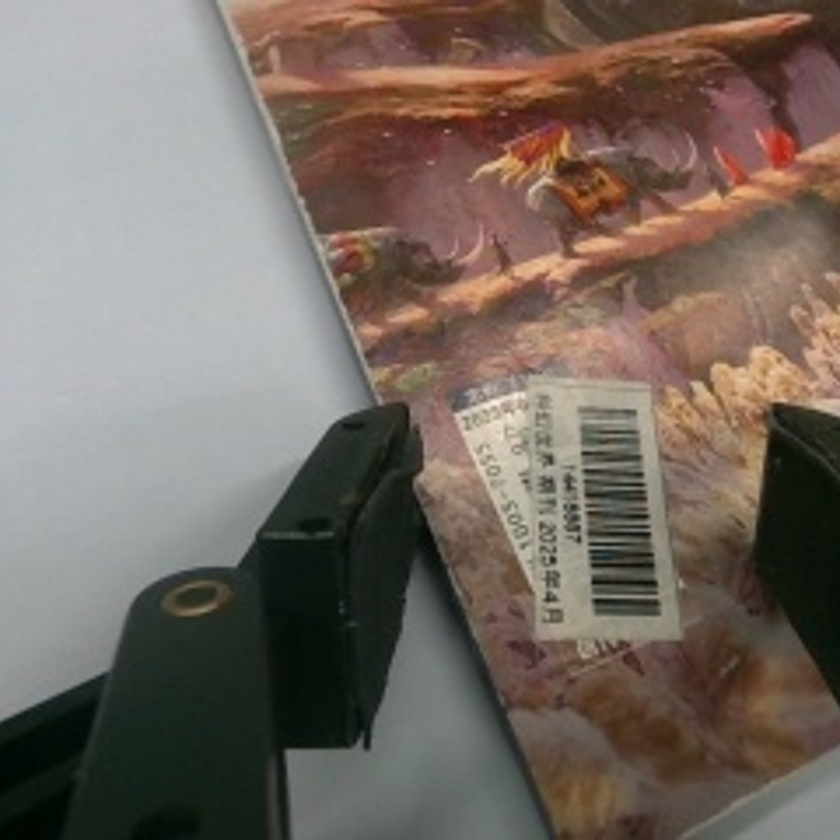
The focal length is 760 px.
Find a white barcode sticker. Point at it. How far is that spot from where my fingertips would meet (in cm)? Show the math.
Where the fingertips would meet: pixel (579, 471), depth ≈ 11.4 cm
White barcode sticker: pixel (603, 565), depth ≈ 9.4 cm
Ahead = object depth − fingertip depth = 9.4 − 11.4 = -2.0 cm
Right of the fingertips ≈ 0.1 cm
Down from the fingertips ≈ 1.0 cm
Total distance = √(ahead² + right² + down²) = √((-2.0)² + 0.1² + 1.0²) = 2.2 cm
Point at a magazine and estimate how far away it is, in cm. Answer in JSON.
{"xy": [677, 215], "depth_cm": 13.0}
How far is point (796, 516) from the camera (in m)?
0.085
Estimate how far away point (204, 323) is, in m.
0.125
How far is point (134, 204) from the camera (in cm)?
13.5
